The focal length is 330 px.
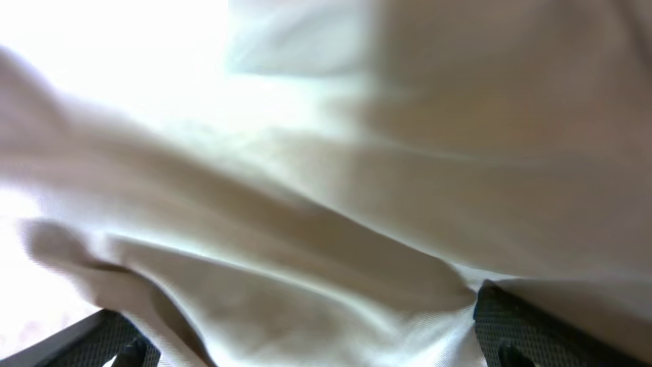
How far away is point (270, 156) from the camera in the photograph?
0.09 metres

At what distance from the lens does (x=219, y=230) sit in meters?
0.10

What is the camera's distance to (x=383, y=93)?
7.4 centimetres

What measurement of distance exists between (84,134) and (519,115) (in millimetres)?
117

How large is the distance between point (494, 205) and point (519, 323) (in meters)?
0.03

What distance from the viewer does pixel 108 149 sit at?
0.10 metres

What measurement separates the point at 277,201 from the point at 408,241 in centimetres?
3.9

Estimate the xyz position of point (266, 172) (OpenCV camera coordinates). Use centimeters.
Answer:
(-1.6, -0.3, 9.2)

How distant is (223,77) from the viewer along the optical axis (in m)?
0.08

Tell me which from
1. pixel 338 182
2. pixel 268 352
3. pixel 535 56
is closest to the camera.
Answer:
pixel 535 56

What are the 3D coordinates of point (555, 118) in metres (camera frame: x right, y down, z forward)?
(0.048, -0.013, 0.068)

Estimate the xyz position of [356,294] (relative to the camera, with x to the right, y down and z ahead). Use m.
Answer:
(0.010, 0.033, 0.099)

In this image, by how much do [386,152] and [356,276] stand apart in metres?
0.04

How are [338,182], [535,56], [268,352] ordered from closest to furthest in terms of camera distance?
[535,56]
[338,182]
[268,352]

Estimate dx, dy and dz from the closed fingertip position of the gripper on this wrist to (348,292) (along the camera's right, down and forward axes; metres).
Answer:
(0.008, -0.002, 0.004)

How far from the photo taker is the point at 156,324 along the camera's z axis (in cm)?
8.8

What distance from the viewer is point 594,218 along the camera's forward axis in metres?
0.08

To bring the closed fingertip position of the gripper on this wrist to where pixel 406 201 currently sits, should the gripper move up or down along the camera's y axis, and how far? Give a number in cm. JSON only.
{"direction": "up", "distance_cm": 3.0}

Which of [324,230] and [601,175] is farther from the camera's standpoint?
[324,230]

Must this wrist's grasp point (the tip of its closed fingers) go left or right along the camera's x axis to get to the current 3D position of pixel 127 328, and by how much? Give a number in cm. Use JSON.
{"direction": "left", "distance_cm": 4.5}

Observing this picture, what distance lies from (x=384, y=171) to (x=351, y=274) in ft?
0.11

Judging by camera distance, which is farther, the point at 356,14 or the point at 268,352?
the point at 268,352

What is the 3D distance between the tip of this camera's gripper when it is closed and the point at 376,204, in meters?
0.03

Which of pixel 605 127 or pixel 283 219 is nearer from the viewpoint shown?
pixel 605 127

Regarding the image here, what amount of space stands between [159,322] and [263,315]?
0.102 ft

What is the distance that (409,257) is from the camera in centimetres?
9.6

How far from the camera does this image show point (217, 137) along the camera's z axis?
0.09 m
